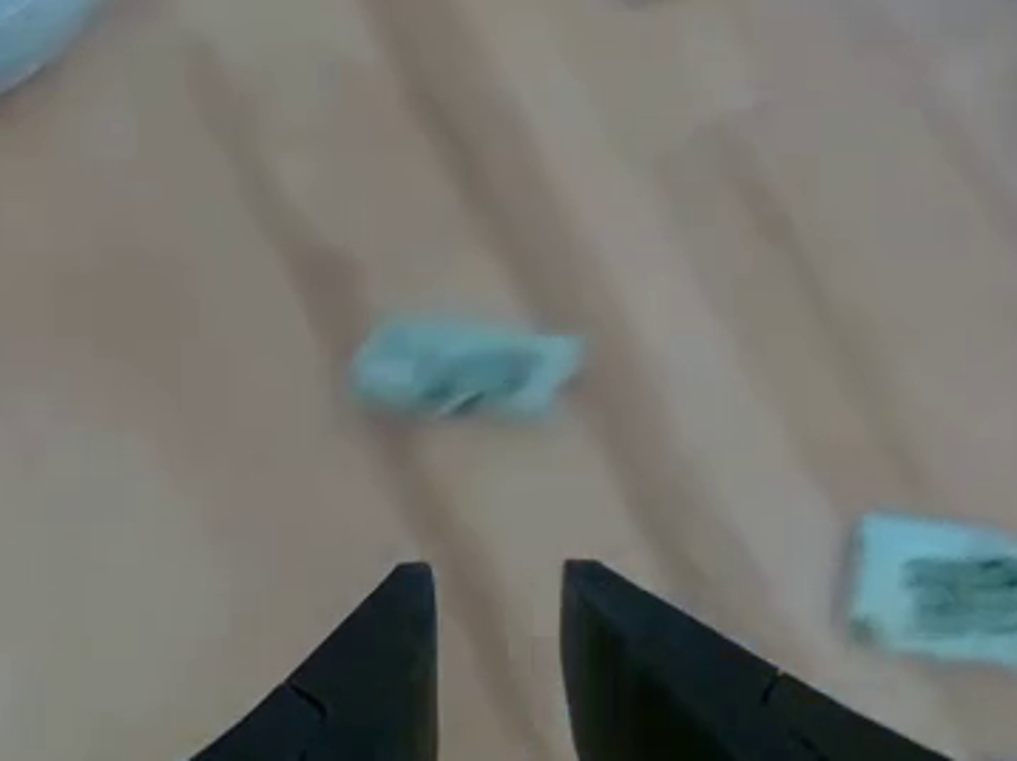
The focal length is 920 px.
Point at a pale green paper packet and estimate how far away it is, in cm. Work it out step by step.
Position in the image: (970, 594)
Endpoints: (974, 659), (993, 533)
Size in the image = sqrt((993 - 974)^2 + (659 - 533)^2) = 127 px
Physical size: about 3.1 cm
Distance = focal length * physical size / size in the image = 920 * 3.1 / 127 = 22.5 cm
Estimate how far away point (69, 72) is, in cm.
23.4
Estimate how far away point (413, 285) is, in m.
0.228
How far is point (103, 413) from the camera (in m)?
0.214
